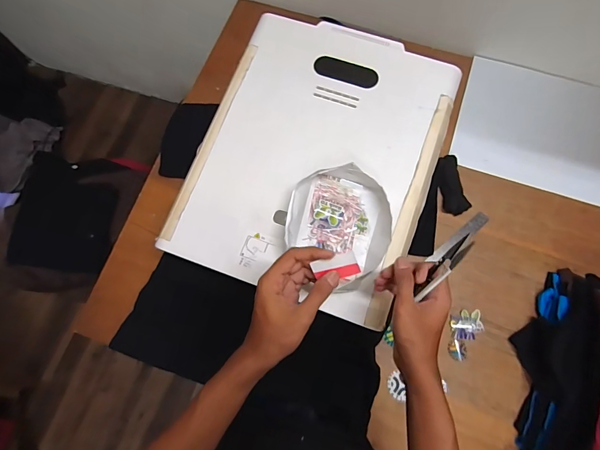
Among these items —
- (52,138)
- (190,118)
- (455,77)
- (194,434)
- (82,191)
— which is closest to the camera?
(194,434)

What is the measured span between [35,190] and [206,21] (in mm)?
1200

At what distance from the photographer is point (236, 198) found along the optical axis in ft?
1.995

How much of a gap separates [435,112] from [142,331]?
0.685 metres

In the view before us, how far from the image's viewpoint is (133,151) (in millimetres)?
1795

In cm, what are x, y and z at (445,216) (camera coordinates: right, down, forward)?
(31.2, -1.9, 75.5)

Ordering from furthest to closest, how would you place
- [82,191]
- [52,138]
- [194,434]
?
[52,138] → [82,191] → [194,434]

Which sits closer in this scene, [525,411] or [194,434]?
[194,434]

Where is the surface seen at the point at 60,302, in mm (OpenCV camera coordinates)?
(-1040, 338, 1529)

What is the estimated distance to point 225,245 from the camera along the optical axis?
0.592 meters

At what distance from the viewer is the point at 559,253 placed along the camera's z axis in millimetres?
739

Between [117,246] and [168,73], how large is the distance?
1.366 metres

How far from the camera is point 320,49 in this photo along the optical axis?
0.669 m

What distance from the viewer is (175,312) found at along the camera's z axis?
67.2 centimetres

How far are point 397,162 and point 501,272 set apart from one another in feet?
1.117

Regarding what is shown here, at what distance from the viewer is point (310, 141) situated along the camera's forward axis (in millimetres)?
627

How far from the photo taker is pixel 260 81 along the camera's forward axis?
66.4 centimetres

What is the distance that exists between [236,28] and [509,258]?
33.36 inches

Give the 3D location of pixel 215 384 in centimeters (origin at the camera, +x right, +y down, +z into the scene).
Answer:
(-9.1, 17.1, 37.9)

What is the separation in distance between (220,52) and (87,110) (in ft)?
4.189

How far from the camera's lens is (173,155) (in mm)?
811

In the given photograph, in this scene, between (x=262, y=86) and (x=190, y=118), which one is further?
(x=190, y=118)

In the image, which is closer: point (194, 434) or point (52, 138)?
point (194, 434)
